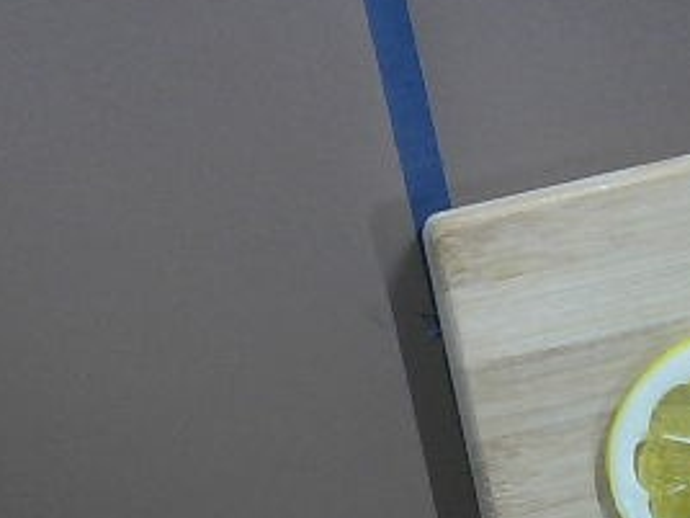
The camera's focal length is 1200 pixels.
[request] Tell me if point [114, 194] is nearer to the camera than 64 cm. Return a boolean.
[reply] true
[request] Please give distance of point [14, 122] from point [325, 508]. Round it.
[reply] 13 cm
[request] So how far away from us is point [490, 217] in this picture? Round it.
[reply] 29 cm
[request] I want to know how far point [387, 220] is from the camera. Round it.
[reply] 30 cm
[request] Find the depth of point [325, 508]. Round it.
[reply] 31 cm
